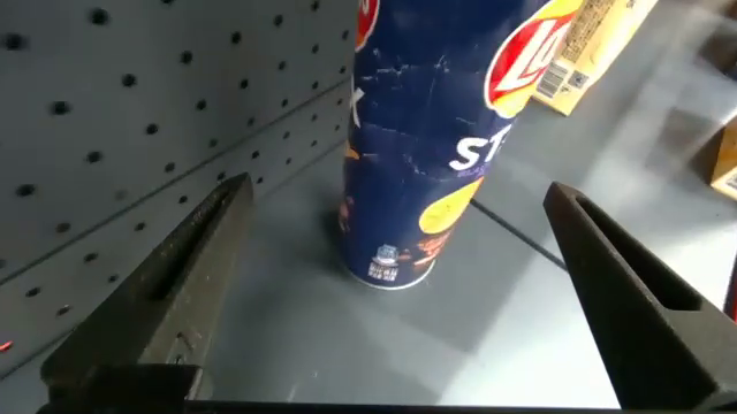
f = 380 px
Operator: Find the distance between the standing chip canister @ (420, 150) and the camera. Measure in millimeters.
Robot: Around 133 millimeters.
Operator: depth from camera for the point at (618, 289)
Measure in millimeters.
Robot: That's 89 millimeters.
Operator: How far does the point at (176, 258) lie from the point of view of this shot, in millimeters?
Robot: 90 millimeters, roughly.
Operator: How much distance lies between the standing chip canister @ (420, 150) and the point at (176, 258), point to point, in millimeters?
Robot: I get 85 millimeters.
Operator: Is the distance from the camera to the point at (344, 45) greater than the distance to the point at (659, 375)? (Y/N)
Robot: Y.
